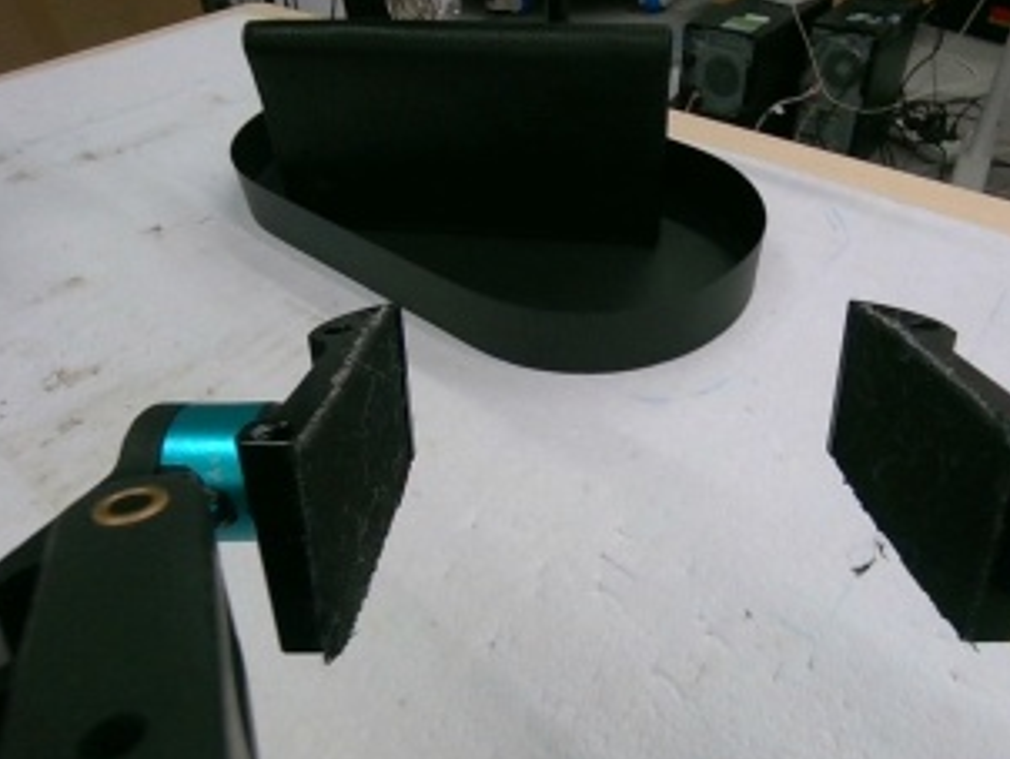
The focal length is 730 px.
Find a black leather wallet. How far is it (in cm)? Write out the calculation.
Location: (479, 128)
Endpoints: (268, 129), (662, 134)
Size in the image = √((662 - 268)² + (134 - 129)²) = 394 px
Physical size ≈ 18.3 cm
Depth = focal length × physical size / size in the image = 730 × 18.3 / 394 = 33.9 cm
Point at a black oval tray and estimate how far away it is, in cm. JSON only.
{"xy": [536, 279], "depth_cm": 33.1}
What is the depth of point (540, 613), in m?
0.210
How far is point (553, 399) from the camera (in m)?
0.274
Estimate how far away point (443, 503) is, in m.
0.240
